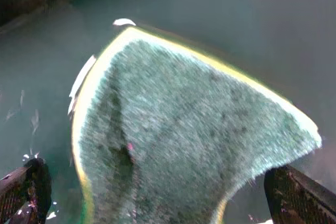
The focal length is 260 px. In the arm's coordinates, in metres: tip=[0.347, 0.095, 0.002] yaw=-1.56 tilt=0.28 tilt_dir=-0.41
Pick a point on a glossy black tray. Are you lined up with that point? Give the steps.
Glossy black tray: at (14, 80)
Where the gripper would land: (155, 173)
Error right in the image ≈ -0.050 m
Error up in the image ≈ 0.034 m
Image right, in the arm's axes = (cos(yaw), sin(yaw)) = (cos(-1.56), sin(-1.56)) = (0.011, -1.000)
Image up, in the arm's axes = (-sin(yaw), cos(yaw)) = (1.000, 0.011)
Move = error right · image right + error up · image up = -0.050 · (0.011, -1.000) + 0.034 · (1.000, 0.011) = (0.033, 0.050) m
New position = tip + move = (0.347, 0.095) + (0.033, 0.050) = (0.380, 0.145) m
Length of the move = √(0.033² + 0.050²) = 0.060 m
Lined up (within 0.02 m)? 0.060 ≥ 0.02, so no
